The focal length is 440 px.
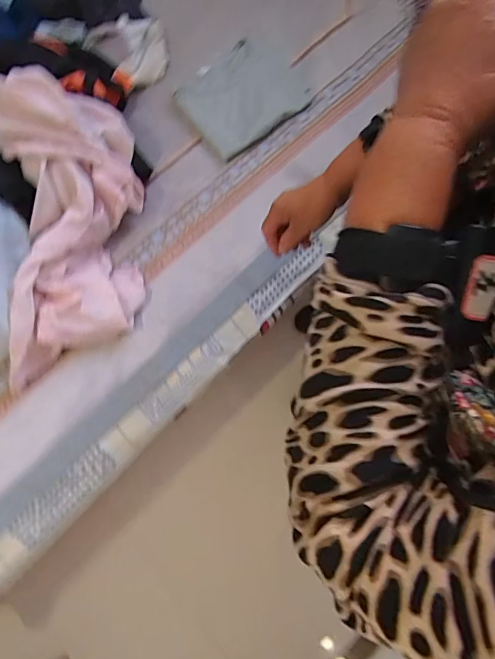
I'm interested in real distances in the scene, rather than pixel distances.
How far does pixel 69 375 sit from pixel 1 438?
17.5 cm

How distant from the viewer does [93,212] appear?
802 millimetres

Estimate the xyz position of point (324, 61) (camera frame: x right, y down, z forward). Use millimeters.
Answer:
(182, -636, 977)

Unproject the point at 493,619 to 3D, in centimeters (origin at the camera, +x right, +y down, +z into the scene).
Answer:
(8.8, 10.2, 17.9)

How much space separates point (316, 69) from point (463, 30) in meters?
0.881

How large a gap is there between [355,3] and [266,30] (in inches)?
9.48

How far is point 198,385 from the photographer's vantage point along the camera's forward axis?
95.7 cm

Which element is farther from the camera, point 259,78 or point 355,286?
point 259,78

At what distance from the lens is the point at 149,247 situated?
0.919 m

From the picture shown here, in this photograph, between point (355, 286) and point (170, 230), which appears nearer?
point (355, 286)

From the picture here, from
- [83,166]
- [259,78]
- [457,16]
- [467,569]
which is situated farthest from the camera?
[259,78]

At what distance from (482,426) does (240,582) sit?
152.6cm

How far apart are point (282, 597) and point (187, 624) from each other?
0.303 meters

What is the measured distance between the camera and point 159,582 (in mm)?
1469

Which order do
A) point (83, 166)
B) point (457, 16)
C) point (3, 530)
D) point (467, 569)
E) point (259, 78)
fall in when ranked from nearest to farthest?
1. point (467, 569)
2. point (457, 16)
3. point (83, 166)
4. point (3, 530)
5. point (259, 78)

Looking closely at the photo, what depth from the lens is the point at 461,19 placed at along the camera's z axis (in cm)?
22.1

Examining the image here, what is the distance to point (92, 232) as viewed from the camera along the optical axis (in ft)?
2.701

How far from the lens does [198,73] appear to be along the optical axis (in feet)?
3.219

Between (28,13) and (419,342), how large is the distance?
45.26 inches

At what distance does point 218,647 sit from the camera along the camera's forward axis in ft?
4.805

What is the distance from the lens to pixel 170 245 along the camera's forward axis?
94.5cm

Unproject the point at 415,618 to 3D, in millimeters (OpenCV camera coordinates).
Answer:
(67, 113, 198)

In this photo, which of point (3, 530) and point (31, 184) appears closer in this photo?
point (31, 184)
